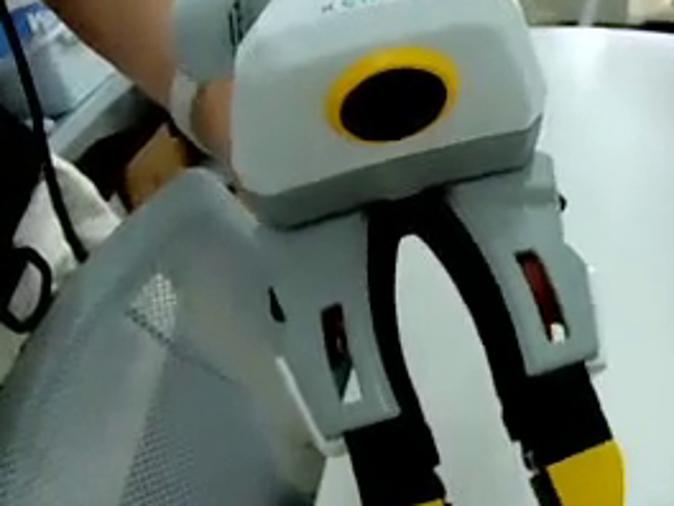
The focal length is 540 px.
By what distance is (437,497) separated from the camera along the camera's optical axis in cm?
12.0

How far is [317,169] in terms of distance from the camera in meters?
0.13

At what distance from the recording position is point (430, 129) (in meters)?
0.12

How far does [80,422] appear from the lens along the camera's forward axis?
256mm

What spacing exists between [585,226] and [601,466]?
0.30 metres

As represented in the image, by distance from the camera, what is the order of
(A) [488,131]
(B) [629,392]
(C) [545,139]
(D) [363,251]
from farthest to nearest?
(C) [545,139]
(B) [629,392]
(D) [363,251]
(A) [488,131]

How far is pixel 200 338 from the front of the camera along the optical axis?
1.087 feet

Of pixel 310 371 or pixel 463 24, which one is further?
pixel 310 371

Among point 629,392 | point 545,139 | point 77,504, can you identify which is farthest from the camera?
point 545,139

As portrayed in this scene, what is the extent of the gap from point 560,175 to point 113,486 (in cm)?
40.2

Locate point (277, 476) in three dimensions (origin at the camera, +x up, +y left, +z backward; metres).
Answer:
(-0.139, 0.044, -0.328)

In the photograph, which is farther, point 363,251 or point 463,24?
point 363,251

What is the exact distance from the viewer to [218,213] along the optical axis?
1.043ft

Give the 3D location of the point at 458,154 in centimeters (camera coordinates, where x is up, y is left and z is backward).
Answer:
(2.5, -2.9, -13.2)

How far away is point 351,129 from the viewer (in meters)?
0.11

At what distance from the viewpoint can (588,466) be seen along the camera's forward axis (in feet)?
0.38

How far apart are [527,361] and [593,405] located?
0.02m

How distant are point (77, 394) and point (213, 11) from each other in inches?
8.45

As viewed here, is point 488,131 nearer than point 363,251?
Yes

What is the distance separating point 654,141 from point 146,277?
0.43 metres

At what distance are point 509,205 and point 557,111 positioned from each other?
1.400ft

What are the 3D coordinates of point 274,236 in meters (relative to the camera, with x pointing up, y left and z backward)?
(0.005, 0.018, -0.153)

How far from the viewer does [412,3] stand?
3.83 inches
